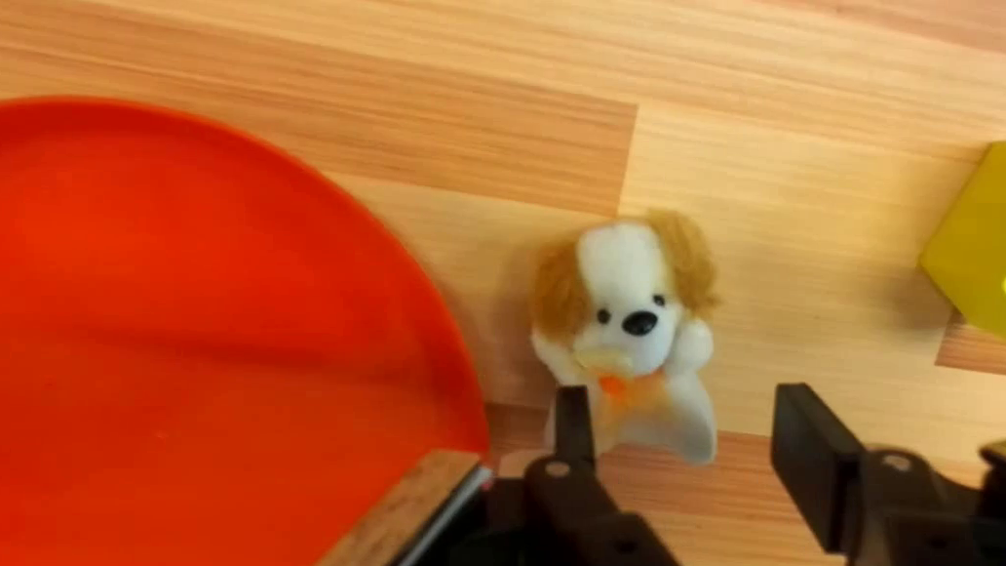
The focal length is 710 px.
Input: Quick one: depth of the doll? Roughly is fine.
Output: Somewhere near 185 millimetres.
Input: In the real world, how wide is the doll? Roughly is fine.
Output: Best guess: 50 millimetres.
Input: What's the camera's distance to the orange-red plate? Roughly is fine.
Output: Roughly 198 millimetres.
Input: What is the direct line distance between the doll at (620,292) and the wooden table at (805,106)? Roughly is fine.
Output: I get 75 millimetres.
